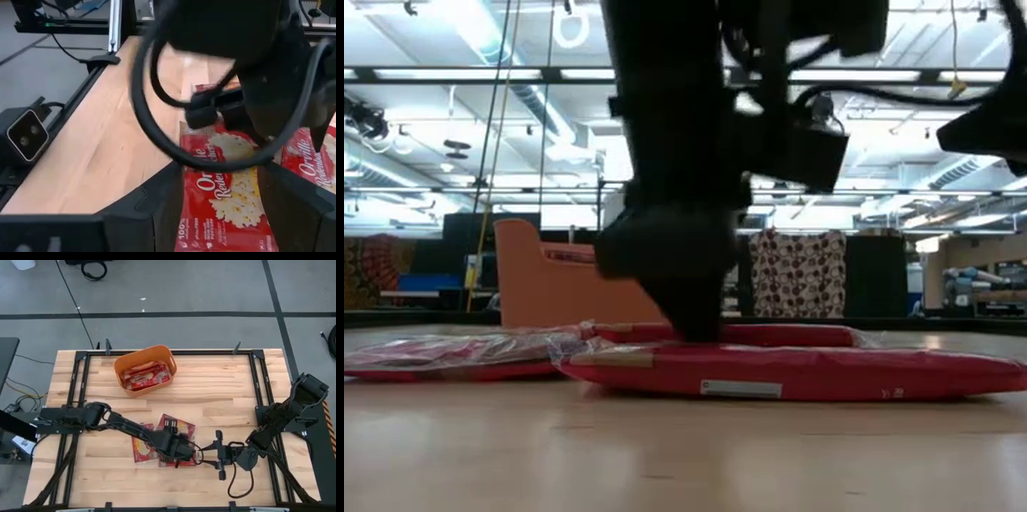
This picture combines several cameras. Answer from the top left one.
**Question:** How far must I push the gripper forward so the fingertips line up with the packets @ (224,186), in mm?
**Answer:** Around 88 mm to go.

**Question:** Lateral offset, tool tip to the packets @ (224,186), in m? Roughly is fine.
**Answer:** Best guess: 0.01 m to the right.

